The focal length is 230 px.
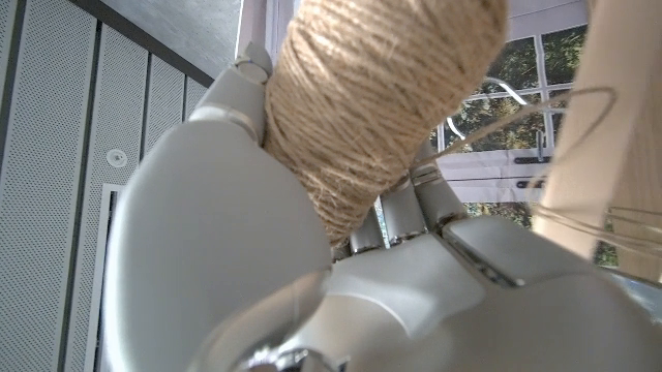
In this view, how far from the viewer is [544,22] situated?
0.496 meters

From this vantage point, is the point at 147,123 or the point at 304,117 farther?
the point at 147,123

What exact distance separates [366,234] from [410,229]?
0.019 m

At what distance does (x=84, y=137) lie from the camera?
90.5 cm

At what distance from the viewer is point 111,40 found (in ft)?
3.314

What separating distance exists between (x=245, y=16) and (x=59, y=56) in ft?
2.382

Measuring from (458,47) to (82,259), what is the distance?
1.285m

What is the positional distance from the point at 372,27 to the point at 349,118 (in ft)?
0.071

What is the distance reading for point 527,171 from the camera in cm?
47.1

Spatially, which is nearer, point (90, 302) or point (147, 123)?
point (90, 302)

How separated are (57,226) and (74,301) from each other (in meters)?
0.259

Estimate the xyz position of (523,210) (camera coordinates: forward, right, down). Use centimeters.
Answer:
(46.6, 40.1, 3.5)

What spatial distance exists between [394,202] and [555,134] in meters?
0.578

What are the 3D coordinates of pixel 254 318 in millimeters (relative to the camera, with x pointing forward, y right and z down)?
(46, -14, 23)

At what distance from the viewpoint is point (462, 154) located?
512mm

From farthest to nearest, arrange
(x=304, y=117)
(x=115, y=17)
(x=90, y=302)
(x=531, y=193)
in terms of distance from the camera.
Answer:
(x=115, y=17) → (x=90, y=302) → (x=531, y=193) → (x=304, y=117)

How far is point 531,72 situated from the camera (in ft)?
1.621

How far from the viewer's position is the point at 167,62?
1235 mm

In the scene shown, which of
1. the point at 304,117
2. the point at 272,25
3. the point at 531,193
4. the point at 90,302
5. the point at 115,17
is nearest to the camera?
the point at 304,117

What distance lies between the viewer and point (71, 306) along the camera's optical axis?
840mm

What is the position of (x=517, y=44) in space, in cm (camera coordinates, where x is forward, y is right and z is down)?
(50.9, 42.5, -29.9)

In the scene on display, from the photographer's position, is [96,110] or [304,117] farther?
[96,110]

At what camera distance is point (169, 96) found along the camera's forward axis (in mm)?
1236
